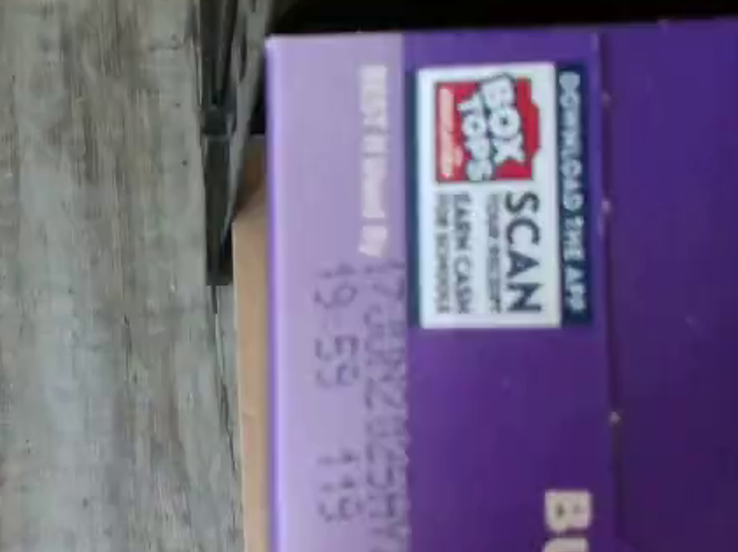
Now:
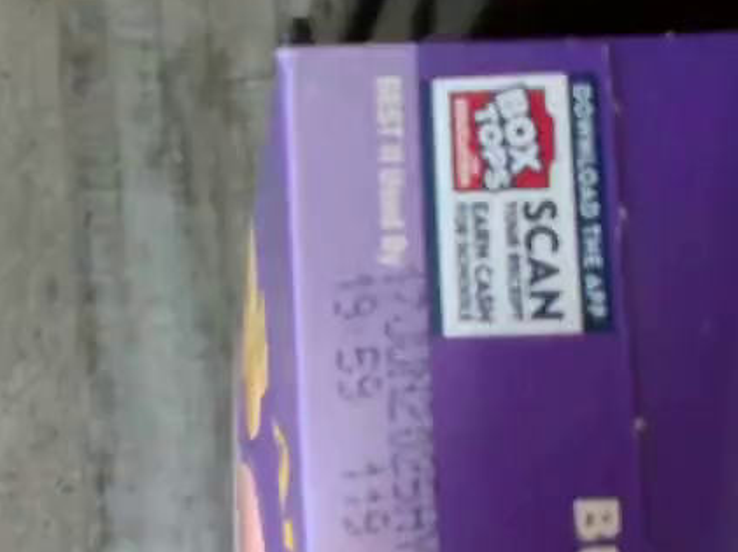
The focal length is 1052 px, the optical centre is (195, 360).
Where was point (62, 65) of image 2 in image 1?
out of view
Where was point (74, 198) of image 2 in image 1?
out of view
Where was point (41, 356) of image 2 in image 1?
out of view
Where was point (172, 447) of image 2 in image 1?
[69, 447]
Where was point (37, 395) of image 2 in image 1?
out of view
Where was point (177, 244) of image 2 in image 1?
[78, 226]
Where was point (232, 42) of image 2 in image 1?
[140, 8]
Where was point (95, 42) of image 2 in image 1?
out of view
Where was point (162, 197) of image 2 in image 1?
[61, 175]
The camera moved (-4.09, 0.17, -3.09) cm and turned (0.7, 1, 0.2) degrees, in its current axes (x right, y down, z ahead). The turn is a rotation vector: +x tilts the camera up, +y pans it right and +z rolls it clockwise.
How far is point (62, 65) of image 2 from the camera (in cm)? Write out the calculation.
Same point in image 1: out of view, so can't triangulate
Depth by eye: about 40.8 cm
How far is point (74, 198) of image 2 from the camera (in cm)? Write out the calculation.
Same point in image 1: out of view, so can't triangulate
Depth by eye: about 40.3 cm
